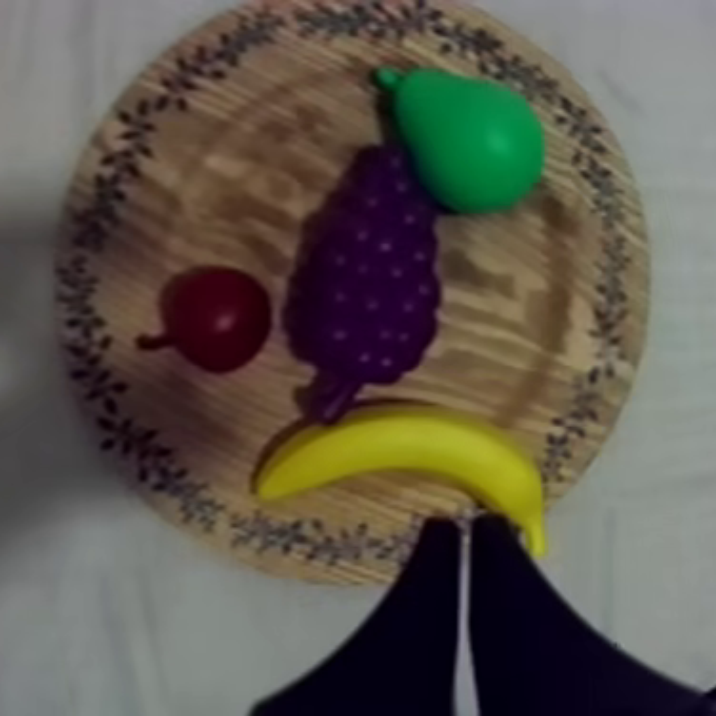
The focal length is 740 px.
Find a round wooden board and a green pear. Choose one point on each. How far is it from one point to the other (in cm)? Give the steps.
Round wooden board: at (543, 315), depth ~ 41.3 cm
Green pear: at (467, 139), depth ~ 33.9 cm
Gap across the image ~ 9.1 cm
Depth gap = 41.3 - 33.9 = 7.4 cm
Distance = sqrt(gap across the image**2 + depth gap**2) = sqrt(9.1**2 + 7.4**2) = 11.7 cm
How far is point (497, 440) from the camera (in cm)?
37.1
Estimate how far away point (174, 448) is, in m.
0.355
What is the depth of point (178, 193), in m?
0.352
